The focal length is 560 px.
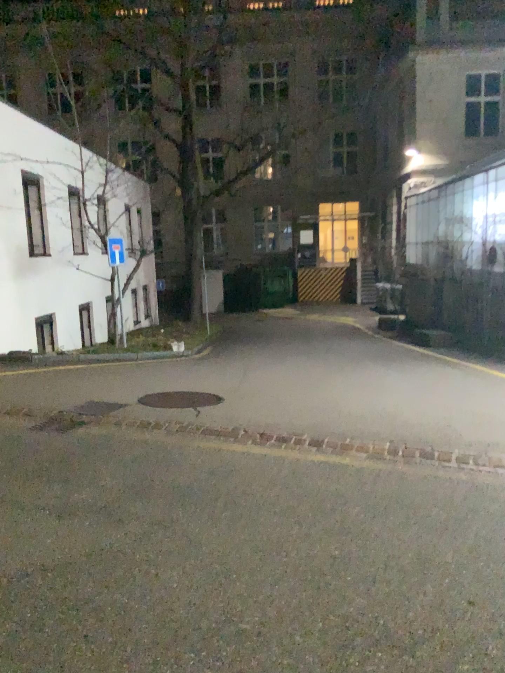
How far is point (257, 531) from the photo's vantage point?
3283mm

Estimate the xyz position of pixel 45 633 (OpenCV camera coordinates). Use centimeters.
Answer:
(-89, 131, 239)

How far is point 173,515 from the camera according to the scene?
3.48 meters

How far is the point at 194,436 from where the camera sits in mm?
4969

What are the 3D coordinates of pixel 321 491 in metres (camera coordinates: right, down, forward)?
(0.48, 1.13, 3.85)

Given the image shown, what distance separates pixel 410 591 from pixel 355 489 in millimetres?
1207

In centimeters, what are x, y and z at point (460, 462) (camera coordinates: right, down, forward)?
(161, 103, 429)

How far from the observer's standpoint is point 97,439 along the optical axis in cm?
486

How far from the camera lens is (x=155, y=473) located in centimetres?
416

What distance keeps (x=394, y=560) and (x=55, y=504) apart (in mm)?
2138

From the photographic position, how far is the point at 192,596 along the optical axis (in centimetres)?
265

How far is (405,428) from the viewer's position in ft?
16.4

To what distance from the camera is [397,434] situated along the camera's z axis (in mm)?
4883

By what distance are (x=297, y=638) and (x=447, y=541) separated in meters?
1.21

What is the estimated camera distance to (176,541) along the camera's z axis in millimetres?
3160

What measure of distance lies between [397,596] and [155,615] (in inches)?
44.9
